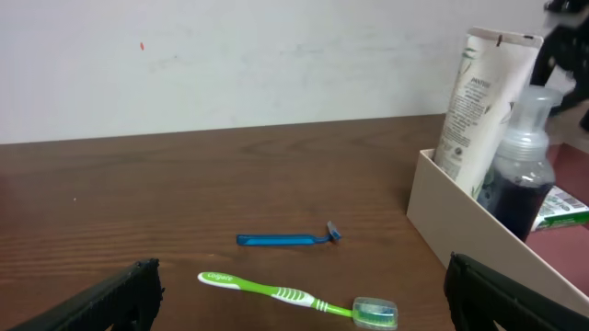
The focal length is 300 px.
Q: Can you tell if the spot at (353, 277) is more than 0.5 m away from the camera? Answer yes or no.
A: no
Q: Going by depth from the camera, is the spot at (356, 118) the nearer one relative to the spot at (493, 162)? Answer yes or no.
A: no
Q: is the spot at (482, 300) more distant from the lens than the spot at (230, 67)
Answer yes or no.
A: no
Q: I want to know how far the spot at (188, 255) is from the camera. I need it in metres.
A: About 0.326 m.
